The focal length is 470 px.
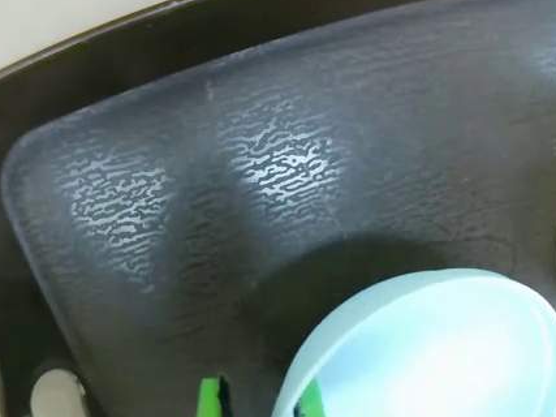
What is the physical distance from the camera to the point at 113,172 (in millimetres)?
145

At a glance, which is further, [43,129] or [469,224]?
[469,224]

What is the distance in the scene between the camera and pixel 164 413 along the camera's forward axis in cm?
17.1

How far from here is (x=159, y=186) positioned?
5.96 inches

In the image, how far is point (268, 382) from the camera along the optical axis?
0.18 m

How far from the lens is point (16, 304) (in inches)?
5.63

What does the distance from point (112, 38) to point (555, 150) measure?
19.9cm

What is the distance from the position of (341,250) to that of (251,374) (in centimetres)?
6.0

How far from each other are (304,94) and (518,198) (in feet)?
0.38

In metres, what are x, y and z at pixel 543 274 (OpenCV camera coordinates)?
(0.137, 0.032, 0.214)

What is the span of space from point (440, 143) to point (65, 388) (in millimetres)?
174

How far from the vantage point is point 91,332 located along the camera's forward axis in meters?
0.15

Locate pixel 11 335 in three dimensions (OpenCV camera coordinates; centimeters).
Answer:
(-9.4, 4.5, 14.5)

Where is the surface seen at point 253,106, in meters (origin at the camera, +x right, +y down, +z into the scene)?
(-0.008, -0.034, 0.155)

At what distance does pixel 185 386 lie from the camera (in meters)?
0.17

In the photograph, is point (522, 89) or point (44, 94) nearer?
point (44, 94)

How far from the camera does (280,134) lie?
0.526ft

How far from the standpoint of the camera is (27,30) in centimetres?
12.7

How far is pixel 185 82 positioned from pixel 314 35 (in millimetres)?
48

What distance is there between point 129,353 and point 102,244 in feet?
0.14

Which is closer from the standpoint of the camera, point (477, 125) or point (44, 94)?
point (44, 94)
